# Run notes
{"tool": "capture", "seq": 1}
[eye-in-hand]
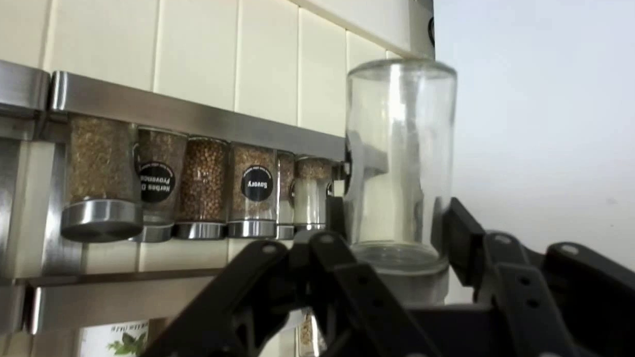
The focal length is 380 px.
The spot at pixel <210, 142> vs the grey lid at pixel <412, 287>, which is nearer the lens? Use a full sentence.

Of the grey lid at pixel <412, 287> and the spot at pixel <210, 142>, the one nearer the lens is the grey lid at pixel <412, 287>.

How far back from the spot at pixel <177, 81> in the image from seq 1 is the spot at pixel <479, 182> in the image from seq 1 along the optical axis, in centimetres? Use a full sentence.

How much farther the spot at pixel <479, 182> in the image from seq 1 is than the spot at pixel <177, 81> in the image from seq 1 from the camera: 14.3 centimeters.

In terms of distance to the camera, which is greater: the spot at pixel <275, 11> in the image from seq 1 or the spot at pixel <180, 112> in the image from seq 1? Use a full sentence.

Between the spot at pixel <180, 112> in the image from seq 1 and the spot at pixel <275, 11> in the image from seq 1, the one that lies farther from the camera is the spot at pixel <275, 11> in the image from seq 1.

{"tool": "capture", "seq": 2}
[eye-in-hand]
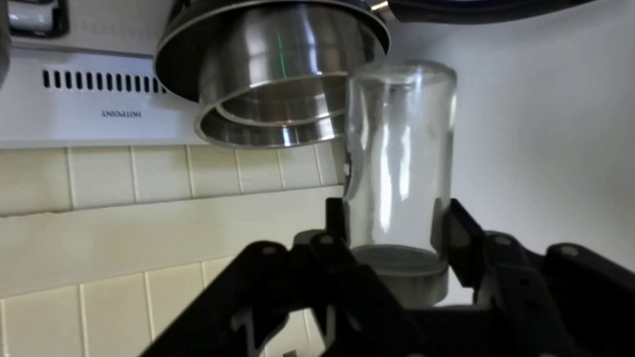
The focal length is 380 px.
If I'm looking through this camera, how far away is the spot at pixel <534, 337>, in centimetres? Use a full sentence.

The picture puts the spot at pixel <534, 337> at a depth of 7.5 centimeters.

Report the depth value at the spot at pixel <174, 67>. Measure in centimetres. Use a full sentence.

The spot at pixel <174, 67> is at a depth of 40.5 centimeters.

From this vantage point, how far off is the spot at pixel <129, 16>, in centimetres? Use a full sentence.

The spot at pixel <129, 16> appears at a camera distance of 42.1 centimeters.

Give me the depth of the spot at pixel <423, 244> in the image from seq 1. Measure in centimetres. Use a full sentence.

The distance from the camera to the spot at pixel <423, 244> in the image from seq 1 is 14.8 centimeters.

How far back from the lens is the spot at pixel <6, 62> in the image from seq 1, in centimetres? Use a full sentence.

The spot at pixel <6, 62> in the image from seq 1 sits 22.9 centimeters from the camera.

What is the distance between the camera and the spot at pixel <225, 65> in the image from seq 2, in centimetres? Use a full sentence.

The picture puts the spot at pixel <225, 65> in the image from seq 2 at a depth of 32.5 centimeters.

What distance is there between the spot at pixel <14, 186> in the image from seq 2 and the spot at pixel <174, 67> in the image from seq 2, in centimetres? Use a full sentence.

In the real scene, the spot at pixel <14, 186> in the image from seq 2 and the spot at pixel <174, 67> in the image from seq 2 are separated by 29.4 centimeters, point to point.

